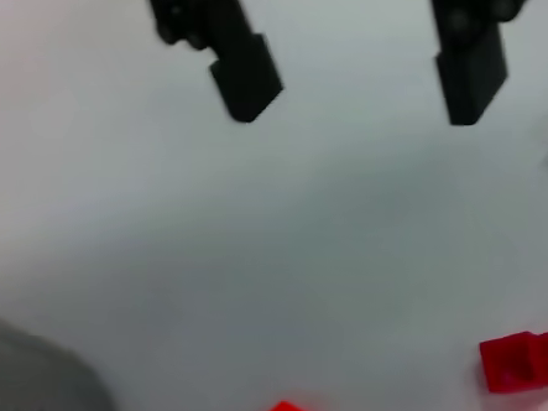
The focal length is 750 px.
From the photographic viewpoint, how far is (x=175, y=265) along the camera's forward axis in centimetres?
28.2

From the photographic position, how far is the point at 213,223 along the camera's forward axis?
11.19 inches

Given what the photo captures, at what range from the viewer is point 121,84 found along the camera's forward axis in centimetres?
32.0

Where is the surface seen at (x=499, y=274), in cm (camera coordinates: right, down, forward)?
(7.4, 2.3, 24.7)

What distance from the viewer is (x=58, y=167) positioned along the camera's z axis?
314 millimetres

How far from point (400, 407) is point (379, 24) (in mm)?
146

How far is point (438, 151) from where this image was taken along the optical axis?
0.881 ft

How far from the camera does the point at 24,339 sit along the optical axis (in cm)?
22.7

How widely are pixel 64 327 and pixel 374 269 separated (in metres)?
0.119

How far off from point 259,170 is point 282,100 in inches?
1.17

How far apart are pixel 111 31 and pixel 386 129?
0.131 m

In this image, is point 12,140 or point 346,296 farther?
point 12,140

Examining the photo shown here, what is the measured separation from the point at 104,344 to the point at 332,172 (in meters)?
0.105

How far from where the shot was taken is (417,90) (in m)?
0.280

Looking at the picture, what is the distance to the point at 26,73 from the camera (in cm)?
33.7

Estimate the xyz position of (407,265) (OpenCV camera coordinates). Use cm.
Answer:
(4.6, 2.1, 25.7)

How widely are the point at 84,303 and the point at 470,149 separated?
0.505 feet

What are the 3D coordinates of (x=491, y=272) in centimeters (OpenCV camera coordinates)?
(7.2, 2.2, 24.8)

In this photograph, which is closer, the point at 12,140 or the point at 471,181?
the point at 471,181

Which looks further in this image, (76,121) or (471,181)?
(76,121)

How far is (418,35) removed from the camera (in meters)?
0.288
